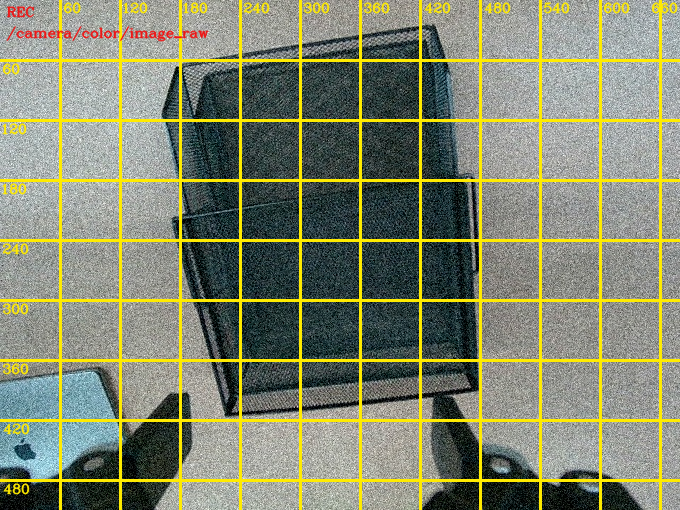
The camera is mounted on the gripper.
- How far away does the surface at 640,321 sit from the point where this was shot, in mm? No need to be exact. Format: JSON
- {"estimate_mm": 518}
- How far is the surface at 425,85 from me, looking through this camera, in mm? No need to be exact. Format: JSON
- {"estimate_mm": 450}
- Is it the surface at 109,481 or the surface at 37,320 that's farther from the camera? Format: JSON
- {"estimate": "surface at 37,320"}
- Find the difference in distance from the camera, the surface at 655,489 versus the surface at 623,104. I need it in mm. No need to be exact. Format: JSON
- {"estimate_mm": 142}
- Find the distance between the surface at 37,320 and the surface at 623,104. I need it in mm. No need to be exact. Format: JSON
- {"estimate_mm": 769}
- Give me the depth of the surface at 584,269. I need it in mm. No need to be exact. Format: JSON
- {"estimate_mm": 502}
